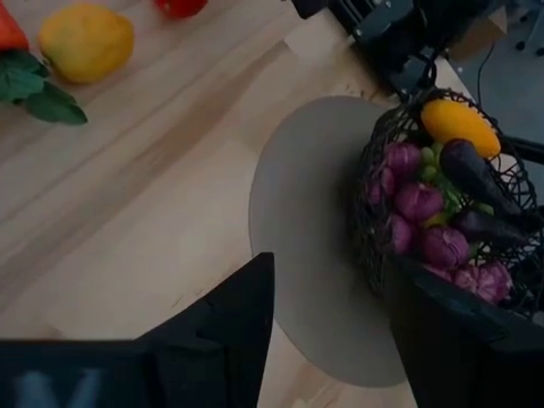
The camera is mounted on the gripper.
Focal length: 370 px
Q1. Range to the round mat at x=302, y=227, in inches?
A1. 17 in.

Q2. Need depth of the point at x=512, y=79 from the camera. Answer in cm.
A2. 270 cm.

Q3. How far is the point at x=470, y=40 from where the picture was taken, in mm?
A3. 2304 mm.

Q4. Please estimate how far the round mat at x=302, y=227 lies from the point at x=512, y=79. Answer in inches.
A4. 121 in.

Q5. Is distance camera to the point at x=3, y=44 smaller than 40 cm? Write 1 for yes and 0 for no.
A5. 1

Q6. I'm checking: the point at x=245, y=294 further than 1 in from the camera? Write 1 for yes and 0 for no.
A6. 1

